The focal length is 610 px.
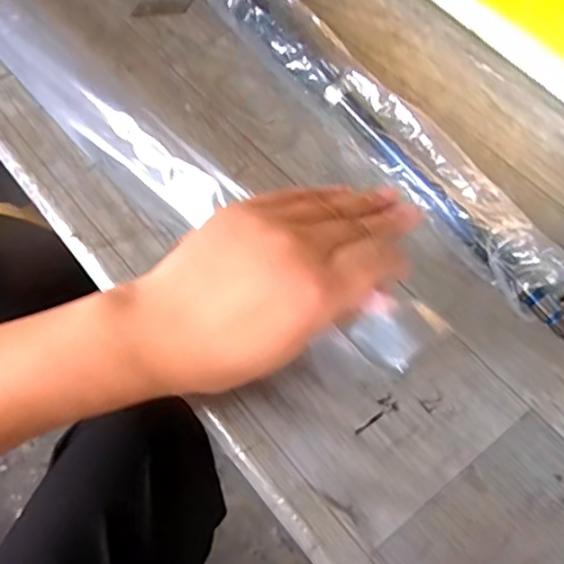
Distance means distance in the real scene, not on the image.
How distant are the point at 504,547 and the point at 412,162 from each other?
0.679ft

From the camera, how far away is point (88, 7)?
1.519 ft

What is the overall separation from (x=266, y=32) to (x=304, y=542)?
12.88 inches

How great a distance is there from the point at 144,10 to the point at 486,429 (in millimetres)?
380

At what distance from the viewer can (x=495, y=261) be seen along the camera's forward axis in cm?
33.7

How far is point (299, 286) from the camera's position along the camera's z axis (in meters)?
0.258

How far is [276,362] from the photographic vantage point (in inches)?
10.68

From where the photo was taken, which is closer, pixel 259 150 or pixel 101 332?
pixel 101 332

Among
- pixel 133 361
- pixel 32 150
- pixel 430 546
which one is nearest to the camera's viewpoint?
pixel 133 361

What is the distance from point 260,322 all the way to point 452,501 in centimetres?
13.6

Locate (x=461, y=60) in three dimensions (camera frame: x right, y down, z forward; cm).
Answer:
(12.7, -15.9, 46.0)

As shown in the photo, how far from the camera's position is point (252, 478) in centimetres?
30.3

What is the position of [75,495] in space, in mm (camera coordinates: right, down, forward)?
(-173, 179, 495)

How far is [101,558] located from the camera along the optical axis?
460mm

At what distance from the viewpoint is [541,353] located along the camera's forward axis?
35.1 centimetres

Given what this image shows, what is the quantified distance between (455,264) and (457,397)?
0.271 feet

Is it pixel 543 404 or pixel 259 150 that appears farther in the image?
pixel 259 150

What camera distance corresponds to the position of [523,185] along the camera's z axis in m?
0.409

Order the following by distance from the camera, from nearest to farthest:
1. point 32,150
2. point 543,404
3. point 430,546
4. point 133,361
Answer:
point 133,361 < point 430,546 < point 543,404 < point 32,150

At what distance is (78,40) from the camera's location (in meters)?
0.445

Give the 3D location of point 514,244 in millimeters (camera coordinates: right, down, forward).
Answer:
(120, -19, 337)

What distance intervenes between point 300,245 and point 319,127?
17.7 cm
